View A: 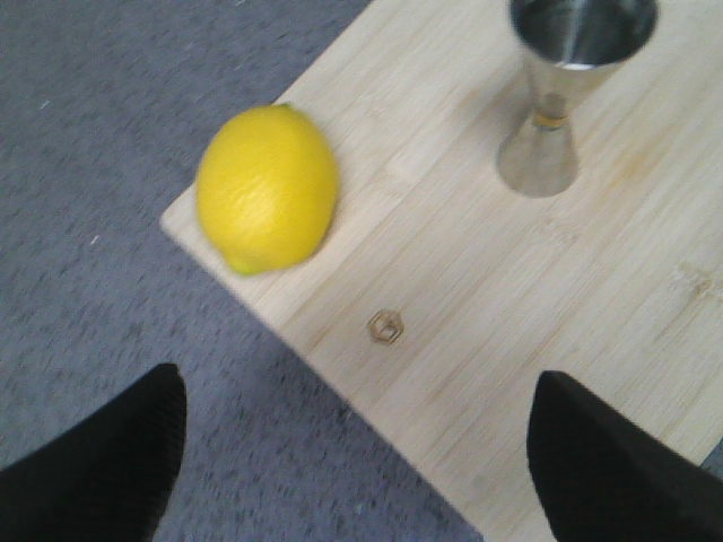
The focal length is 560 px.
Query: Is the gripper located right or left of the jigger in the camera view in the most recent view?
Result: Left
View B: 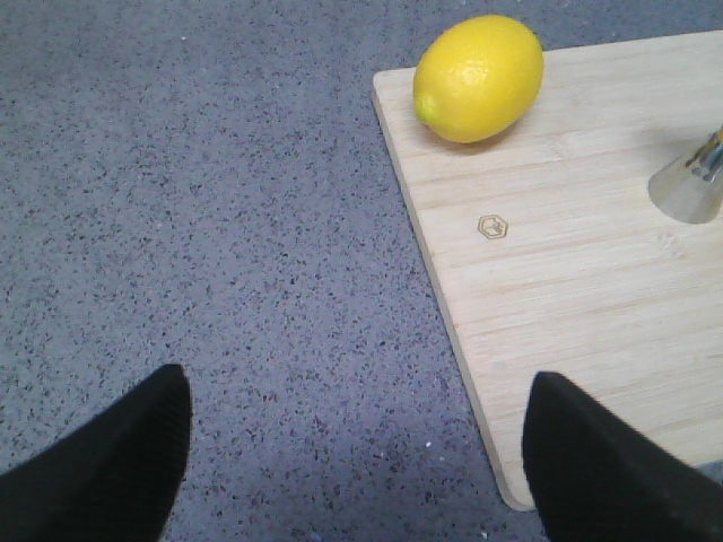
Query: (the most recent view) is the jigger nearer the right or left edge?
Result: Right
